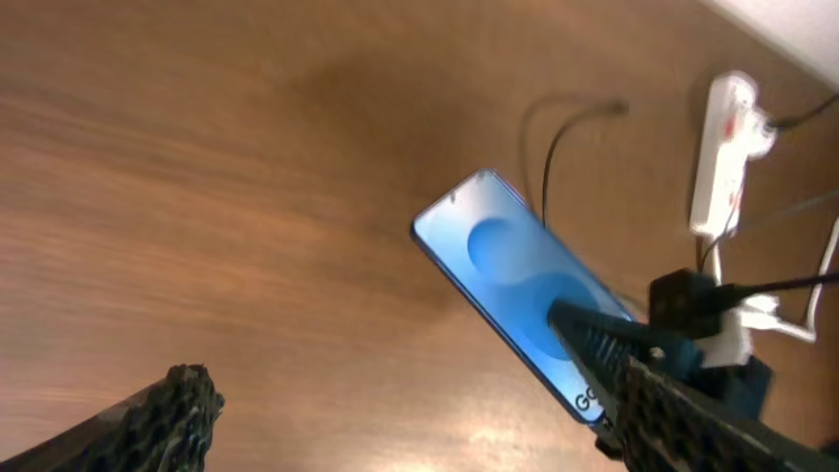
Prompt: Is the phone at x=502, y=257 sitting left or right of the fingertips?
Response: right

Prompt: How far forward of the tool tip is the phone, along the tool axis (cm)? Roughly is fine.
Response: around 16 cm

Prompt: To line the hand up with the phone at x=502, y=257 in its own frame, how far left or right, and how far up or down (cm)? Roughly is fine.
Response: right: 5 cm, down: 6 cm

